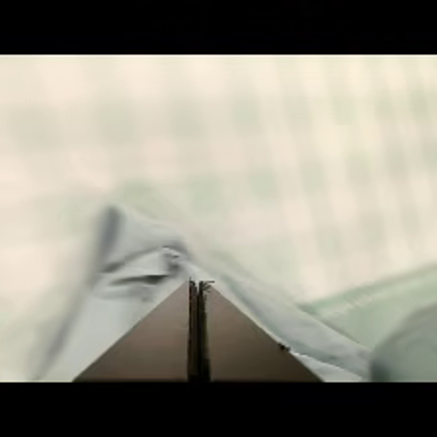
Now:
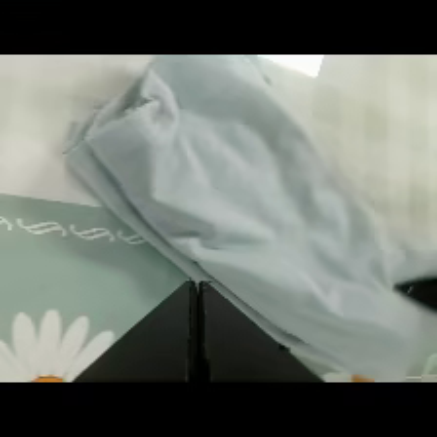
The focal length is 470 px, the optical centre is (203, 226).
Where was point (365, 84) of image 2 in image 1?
[246, 154]
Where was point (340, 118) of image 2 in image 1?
[224, 201]
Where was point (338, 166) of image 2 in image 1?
[232, 249]
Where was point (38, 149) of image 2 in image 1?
out of view
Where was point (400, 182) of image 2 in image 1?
[303, 232]
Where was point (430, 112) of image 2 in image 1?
[324, 146]
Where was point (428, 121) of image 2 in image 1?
[324, 157]
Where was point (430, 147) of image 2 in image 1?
[330, 182]
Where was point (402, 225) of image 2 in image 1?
[313, 271]
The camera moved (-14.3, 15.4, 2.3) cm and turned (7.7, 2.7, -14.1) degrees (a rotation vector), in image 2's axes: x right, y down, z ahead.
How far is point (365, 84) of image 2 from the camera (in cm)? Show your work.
In image 1: (246, 154)
Lens distortion: small
Corrected for the turn = (246, 154) rotated by (-7.7, -2.7, 14.1) degrees = (232, 227)
Disparity in y = 227 - 84 = 143 px
Pixels from centre = 227 - 226 = 1 px
Depth = (focal length * move down - pixels from centre * move ahead) / disparity = (470 * 15.4 - 1 * 2.3) / 143 = (7238 - 2.3) / 143 = 7235.7 / 143 = 50.6 cm
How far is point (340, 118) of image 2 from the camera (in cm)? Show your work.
In image 1: (224, 201)
Lens distortion: small
Corrected for the turn = (224, 201) rotated by (-7.7, -2.7, 14.1) degrees = (200, 267)
Disparity in y = 267 - 118 = 149 px
Pixels from centre = 267 - 226 = 41 px
Depth = (focal length * move down - pixels from centre * move ahead) / disparity = (470 * 15.4 - 41 * 2.3) / 149 = (7238 - 94.3) / 149 = 7143.7 / 149 = 47.9 cm
